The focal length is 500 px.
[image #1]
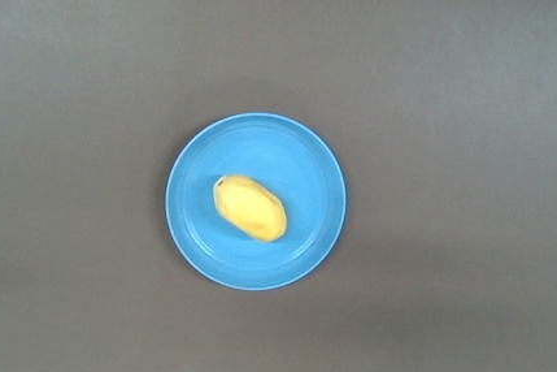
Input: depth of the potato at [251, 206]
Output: 0.516 metres
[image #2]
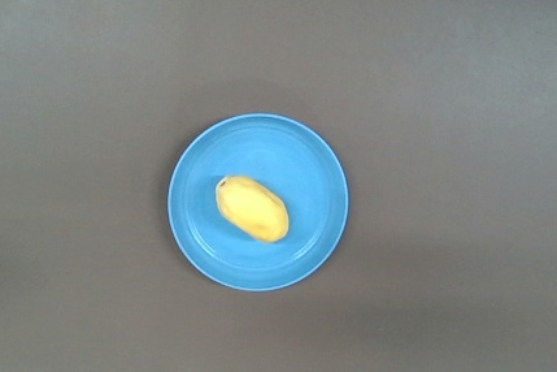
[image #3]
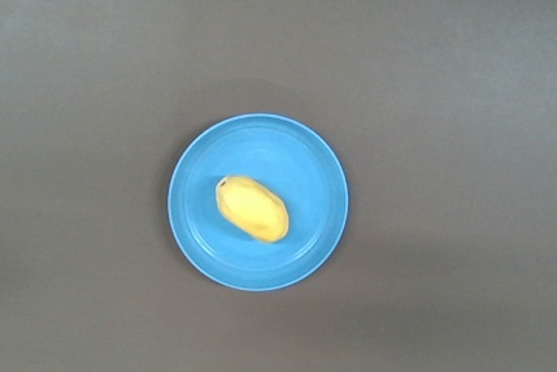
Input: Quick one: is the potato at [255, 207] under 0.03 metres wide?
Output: no
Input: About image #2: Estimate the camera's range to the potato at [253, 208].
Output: 0.516 metres
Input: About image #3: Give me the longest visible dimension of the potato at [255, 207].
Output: 0.087 metres
